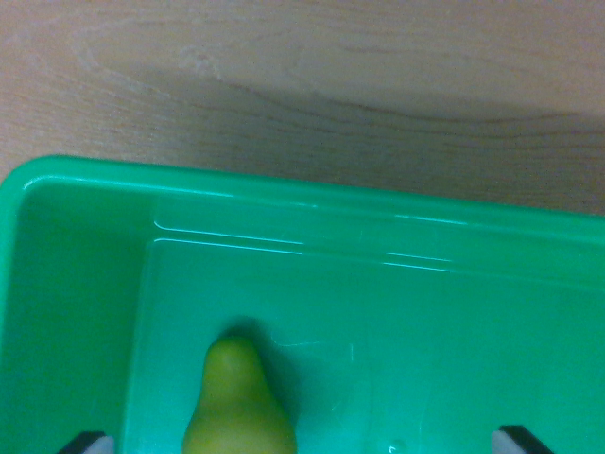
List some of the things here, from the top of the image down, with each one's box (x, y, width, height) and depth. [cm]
green plastic bin: [0, 157, 605, 297]; 36.5 cm
green pear: [182, 337, 115, 117]; 31.4 cm

